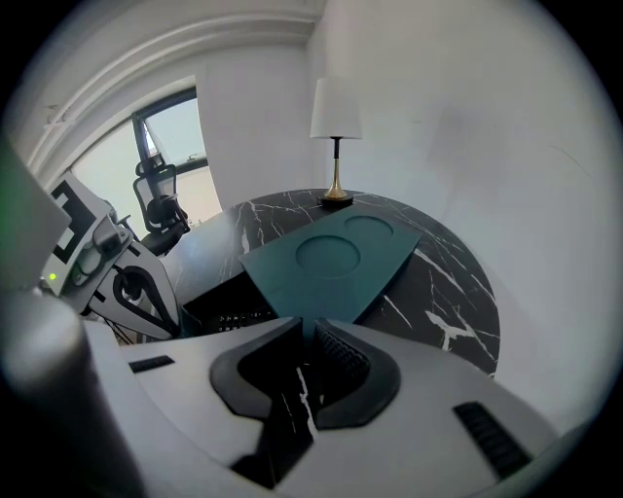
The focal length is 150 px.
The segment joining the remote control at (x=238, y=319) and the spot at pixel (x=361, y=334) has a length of 14 cm.
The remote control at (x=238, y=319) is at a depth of 15 cm.
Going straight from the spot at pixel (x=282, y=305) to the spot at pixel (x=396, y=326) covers 15 cm.
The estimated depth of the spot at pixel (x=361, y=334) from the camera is 8 cm.
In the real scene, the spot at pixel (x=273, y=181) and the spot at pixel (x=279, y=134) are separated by 50 cm, point to point.
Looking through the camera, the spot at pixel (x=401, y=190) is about 50 cm away.
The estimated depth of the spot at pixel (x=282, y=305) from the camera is 13 cm.
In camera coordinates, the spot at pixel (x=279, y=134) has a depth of 126 cm.
